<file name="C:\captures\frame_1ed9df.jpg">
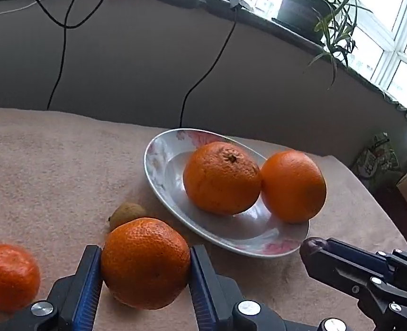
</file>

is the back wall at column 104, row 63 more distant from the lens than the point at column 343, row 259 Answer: yes
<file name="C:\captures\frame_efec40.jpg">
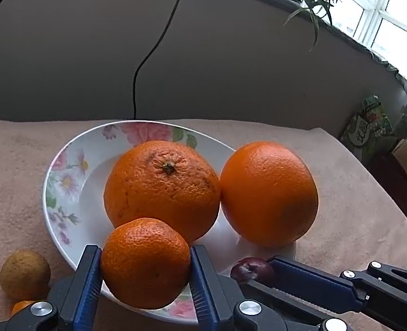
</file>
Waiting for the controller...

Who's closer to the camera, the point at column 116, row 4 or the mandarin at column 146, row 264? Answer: the mandarin at column 146, row 264
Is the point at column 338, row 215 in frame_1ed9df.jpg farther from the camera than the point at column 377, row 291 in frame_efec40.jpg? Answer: yes
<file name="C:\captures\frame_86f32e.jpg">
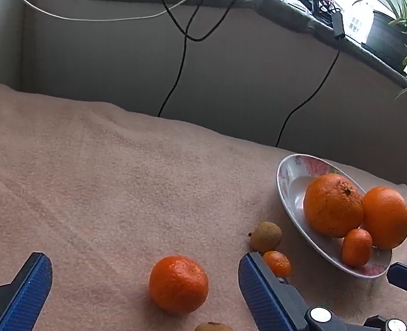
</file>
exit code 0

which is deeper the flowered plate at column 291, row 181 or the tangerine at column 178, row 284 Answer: the flowered plate
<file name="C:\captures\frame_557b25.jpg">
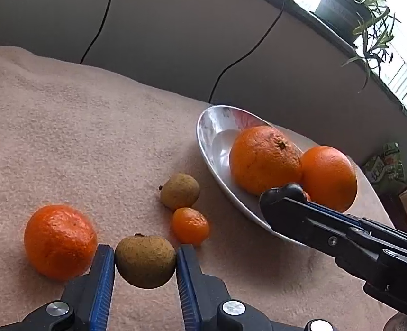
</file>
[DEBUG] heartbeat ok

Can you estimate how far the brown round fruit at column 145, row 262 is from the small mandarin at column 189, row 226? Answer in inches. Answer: approx. 3.3 inches
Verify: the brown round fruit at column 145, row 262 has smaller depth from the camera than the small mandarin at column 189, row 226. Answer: yes
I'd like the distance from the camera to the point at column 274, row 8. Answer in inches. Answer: approx. 18.0 inches
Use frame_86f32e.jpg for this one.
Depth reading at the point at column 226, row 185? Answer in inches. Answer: approx. 12.2 inches
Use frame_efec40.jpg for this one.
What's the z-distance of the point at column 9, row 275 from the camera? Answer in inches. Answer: approx. 4.6 inches
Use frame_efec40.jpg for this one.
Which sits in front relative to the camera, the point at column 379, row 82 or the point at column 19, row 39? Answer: the point at column 19, row 39
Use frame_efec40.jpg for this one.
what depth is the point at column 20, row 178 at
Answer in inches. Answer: approx. 7.5 inches
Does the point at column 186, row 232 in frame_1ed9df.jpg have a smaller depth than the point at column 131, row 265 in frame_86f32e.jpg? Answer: no
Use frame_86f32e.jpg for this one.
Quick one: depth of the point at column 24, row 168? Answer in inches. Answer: approx. 8.8 inches
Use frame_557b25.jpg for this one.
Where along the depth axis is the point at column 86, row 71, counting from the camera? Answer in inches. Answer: approx. 11.4 inches
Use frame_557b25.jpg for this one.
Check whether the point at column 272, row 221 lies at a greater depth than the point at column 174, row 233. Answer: no
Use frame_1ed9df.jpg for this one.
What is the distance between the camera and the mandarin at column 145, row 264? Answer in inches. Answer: approx. 3.8 inches
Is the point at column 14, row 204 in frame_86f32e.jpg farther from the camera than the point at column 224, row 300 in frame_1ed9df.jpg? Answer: yes
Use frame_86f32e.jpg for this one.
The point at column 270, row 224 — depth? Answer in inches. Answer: approx. 10.0 inches
